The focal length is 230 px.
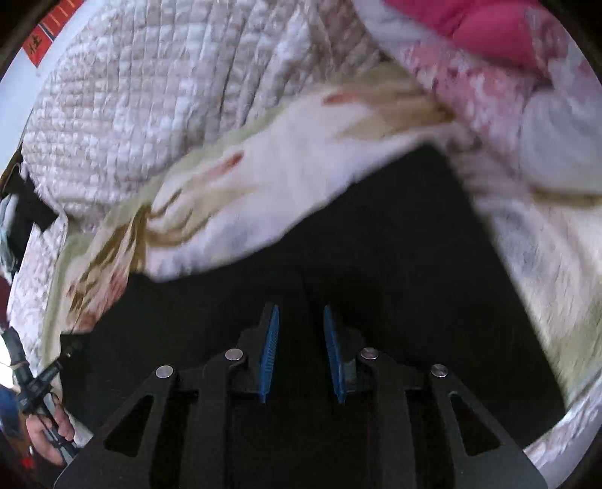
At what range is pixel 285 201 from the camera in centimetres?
20.9

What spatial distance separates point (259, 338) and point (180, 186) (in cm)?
28.3

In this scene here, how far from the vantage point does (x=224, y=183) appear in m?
0.253

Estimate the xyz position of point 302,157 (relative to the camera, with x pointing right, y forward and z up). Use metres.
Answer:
(0.003, 0.223, 0.097)

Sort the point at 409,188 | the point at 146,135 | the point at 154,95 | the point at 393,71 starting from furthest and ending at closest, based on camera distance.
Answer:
the point at 146,135 > the point at 154,95 > the point at 393,71 > the point at 409,188

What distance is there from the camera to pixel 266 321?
0.099 metres

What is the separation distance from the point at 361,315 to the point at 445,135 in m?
0.186

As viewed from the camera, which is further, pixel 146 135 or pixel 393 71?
pixel 146 135

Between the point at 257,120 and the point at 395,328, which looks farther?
the point at 257,120

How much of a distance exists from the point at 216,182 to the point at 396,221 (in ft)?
0.726

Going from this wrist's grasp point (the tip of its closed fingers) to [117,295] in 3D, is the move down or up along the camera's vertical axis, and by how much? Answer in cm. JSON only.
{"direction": "down", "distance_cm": 3.0}

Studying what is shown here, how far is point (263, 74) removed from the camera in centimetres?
30.4

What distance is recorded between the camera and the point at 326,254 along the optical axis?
0.130 m

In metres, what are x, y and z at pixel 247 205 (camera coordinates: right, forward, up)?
(-0.051, 0.220, 0.045)

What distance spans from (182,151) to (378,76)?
1.223 feet

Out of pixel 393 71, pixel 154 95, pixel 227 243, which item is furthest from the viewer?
pixel 154 95

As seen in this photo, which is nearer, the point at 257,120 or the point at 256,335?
the point at 256,335

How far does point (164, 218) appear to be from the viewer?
29.2 cm

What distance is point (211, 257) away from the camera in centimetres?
21.0

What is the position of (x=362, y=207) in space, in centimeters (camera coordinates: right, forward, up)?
(3.6, 12.5, 2.5)

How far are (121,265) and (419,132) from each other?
450 mm

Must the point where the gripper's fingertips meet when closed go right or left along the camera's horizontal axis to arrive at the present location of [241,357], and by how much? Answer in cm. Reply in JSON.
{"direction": "left", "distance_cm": 2.2}

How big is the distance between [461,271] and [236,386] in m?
0.105

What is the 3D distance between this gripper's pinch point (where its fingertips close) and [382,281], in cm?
5.0

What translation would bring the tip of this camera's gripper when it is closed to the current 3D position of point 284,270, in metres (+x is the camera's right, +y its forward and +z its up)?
(-0.010, 0.012, 0.025)

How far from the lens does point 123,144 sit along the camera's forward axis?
0.340 metres

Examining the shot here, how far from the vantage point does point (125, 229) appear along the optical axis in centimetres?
35.5
